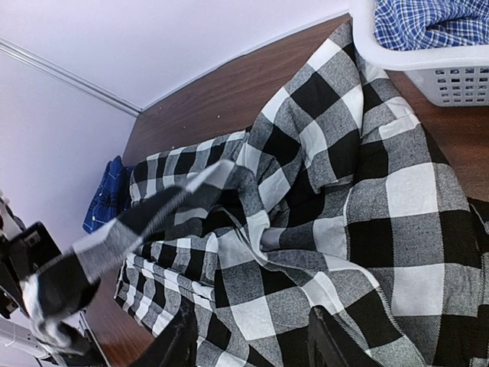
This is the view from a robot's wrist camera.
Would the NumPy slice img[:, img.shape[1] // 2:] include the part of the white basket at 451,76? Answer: Yes
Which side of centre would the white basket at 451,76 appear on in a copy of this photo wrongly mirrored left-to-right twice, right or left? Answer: Right
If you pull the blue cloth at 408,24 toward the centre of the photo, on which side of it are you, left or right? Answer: Left
